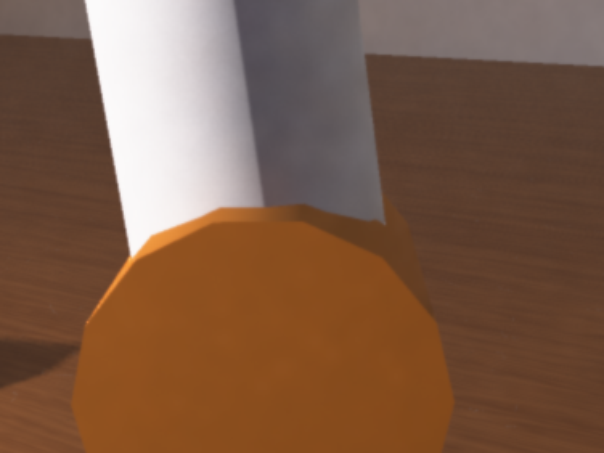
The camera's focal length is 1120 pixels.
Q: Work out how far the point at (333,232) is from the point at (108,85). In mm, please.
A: Roughly 77 mm
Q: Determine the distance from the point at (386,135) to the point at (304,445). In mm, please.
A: Roughly 1628 mm
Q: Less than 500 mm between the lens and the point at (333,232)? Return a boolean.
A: True
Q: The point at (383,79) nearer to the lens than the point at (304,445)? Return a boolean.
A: False
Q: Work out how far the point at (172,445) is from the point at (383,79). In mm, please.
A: Roughly 2484 mm
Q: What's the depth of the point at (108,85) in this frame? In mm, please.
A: Roughly 306 mm
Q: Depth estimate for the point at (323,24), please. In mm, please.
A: Roughly 295 mm
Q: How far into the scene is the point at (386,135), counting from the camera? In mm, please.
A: Roughly 1900 mm
